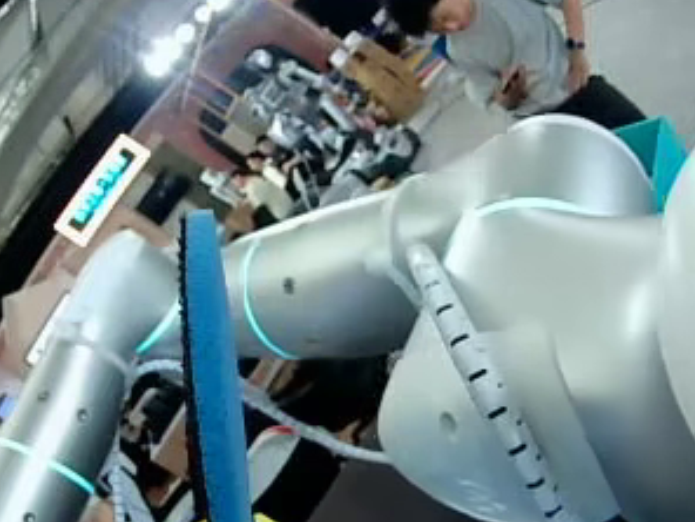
Input: Which has more distance from the camera: the spot at pixel 604,22 or the spot at pixel 123,210?
A. the spot at pixel 123,210
B. the spot at pixel 604,22
Output: A
Input: What is the Euclidean distance between the spot at pixel 275,92 and the spot at pixel 123,210?
A. 2.9m
B. 1.6m
C. 0.5m
D. 0.9m
Output: A
Input: Which is farther out, the spot at pixel 275,92 or the spot at pixel 545,71?
A. the spot at pixel 275,92
B. the spot at pixel 545,71
Output: A
